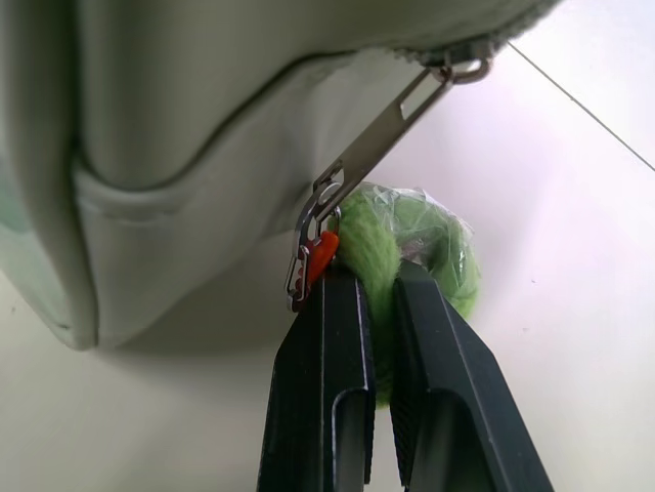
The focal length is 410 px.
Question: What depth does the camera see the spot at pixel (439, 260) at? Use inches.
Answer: Approximately 3.9 in

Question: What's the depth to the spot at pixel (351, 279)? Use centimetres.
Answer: Approximately 7.6 cm

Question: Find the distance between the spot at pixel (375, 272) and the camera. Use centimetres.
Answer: Approximately 7.8 cm

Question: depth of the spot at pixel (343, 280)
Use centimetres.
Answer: Approximately 7.5 cm

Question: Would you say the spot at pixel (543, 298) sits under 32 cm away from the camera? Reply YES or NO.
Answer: YES

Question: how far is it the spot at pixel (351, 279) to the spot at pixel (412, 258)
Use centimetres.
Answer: Approximately 2.7 cm

